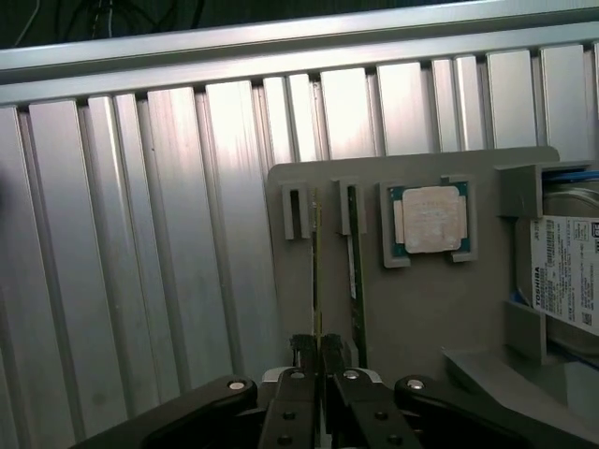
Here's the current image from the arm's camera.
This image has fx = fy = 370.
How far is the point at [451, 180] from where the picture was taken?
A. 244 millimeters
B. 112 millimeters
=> A.
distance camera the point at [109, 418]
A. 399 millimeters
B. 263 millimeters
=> B.
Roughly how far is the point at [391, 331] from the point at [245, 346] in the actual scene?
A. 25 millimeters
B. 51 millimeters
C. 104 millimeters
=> C.
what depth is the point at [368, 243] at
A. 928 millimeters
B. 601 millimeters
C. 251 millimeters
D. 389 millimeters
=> C.
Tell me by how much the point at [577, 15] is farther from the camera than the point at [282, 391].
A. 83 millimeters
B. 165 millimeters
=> B.
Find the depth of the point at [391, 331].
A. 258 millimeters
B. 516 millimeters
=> A.
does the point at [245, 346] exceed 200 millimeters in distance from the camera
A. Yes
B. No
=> A.
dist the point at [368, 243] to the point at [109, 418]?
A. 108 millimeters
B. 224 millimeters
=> B.
